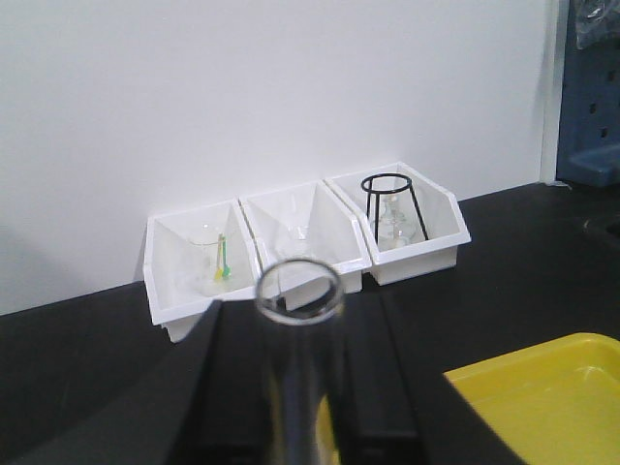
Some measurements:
Verify: the yellow tray at pixel (542,388) has smaller depth from the camera than point (572,37). Write 1 for yes and 0 for no.
1
which one closer to camera, point (119,389) or point (195,243)? Tell me briefly.
Point (119,389) is in front.
What's the camera's distance to point (237,416)? Tell me briefly.
Point (237,416) sits about 8.0 centimeters away.
